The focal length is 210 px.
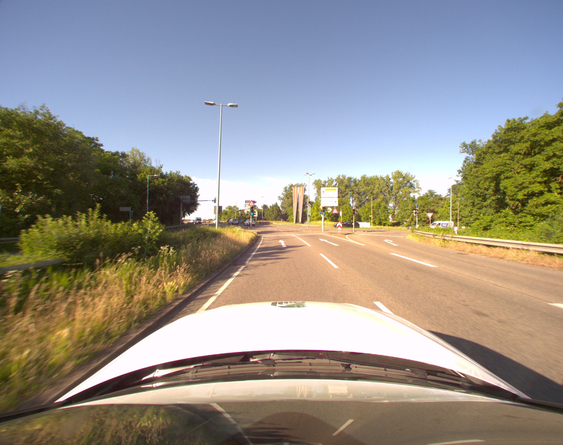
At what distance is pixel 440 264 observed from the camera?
7297 millimetres

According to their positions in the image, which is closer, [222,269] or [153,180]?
[222,269]

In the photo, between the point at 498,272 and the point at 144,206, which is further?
the point at 144,206

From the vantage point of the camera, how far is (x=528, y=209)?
55.1 feet

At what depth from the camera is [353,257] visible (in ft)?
28.9

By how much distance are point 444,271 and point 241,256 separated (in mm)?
7537

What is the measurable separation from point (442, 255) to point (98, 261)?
39.8ft

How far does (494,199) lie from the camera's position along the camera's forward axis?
67.8 feet

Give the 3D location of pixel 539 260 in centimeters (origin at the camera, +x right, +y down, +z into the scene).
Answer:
(883, 136, 731)

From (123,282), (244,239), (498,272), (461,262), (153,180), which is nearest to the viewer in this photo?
(123,282)

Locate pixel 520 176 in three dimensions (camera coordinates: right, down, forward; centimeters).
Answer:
(1781, -337, 1598)

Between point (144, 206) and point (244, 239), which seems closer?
point (244, 239)

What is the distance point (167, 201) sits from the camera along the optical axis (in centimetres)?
3545

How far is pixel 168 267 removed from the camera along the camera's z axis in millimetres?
5244

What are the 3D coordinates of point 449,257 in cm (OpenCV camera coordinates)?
(712, 154, 914)

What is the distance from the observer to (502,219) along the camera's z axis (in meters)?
17.8

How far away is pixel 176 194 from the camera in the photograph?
44.3 meters

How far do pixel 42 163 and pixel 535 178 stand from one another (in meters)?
36.4

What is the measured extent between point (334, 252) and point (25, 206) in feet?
64.3

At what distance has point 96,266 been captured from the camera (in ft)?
14.7

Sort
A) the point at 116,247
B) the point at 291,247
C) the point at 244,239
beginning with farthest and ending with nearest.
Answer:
the point at 244,239 → the point at 291,247 → the point at 116,247

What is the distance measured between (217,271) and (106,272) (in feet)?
8.54

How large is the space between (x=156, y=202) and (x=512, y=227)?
144 feet
